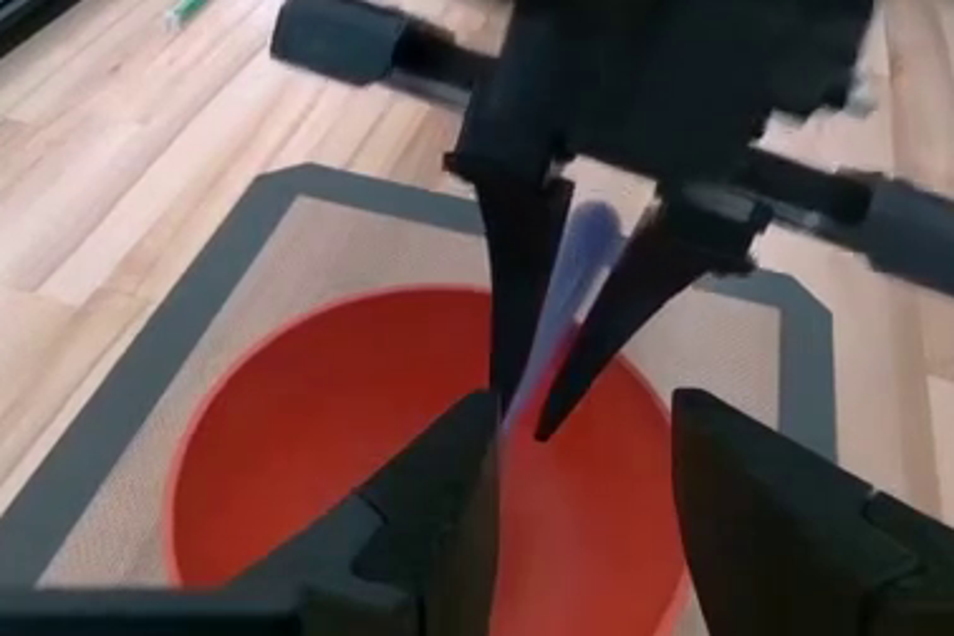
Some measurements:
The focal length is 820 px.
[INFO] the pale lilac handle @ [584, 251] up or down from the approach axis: down
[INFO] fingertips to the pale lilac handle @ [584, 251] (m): 0.15
